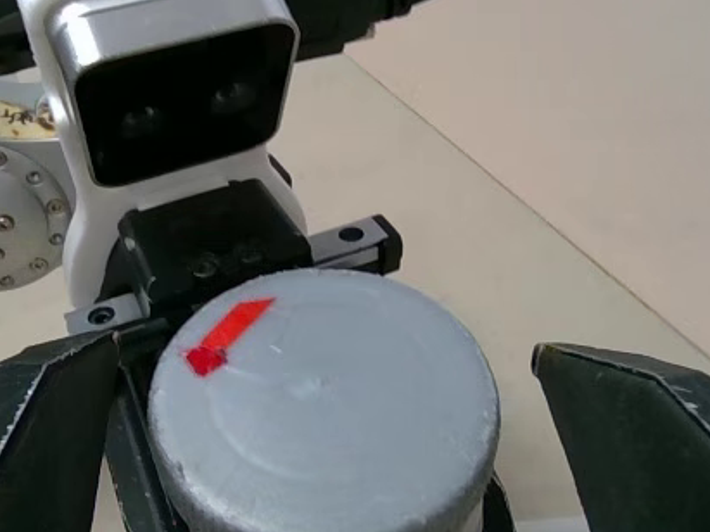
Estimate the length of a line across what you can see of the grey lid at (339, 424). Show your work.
Actual size ≈ 4.6 cm
Edges: (151, 424), (498, 424)
Apparent size = 498 - 151 = 347 px
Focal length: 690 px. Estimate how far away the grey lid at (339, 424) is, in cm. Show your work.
Distance = focal length × actual size / apparent size = 690 × 4.6 / 347 = 9.1 cm
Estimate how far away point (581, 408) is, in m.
0.090
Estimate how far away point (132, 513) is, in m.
0.117
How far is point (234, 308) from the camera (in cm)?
10.4
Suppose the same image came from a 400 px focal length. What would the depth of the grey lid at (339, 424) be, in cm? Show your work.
Distance = focal length × actual size / apparent size = 400 × 4.6 / 347 = 5.3 cm
